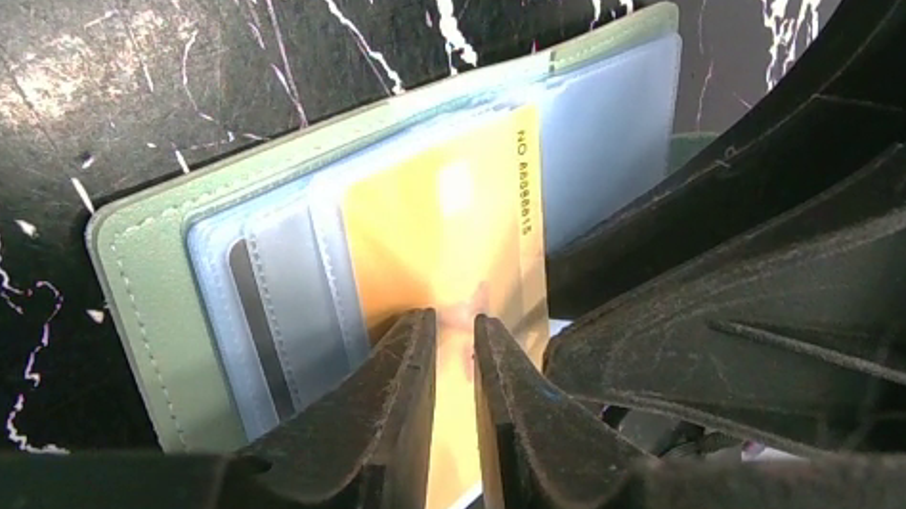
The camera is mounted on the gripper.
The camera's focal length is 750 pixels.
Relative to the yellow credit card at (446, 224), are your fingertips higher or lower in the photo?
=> lower
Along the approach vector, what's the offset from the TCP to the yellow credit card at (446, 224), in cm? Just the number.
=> 1.8
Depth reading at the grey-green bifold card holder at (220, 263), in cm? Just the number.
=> 11.8
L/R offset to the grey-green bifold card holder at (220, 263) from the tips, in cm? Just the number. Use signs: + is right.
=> -3.6
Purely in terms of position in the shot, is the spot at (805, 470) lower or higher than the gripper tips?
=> lower
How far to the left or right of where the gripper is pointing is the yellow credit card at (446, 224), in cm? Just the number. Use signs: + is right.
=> -0.1
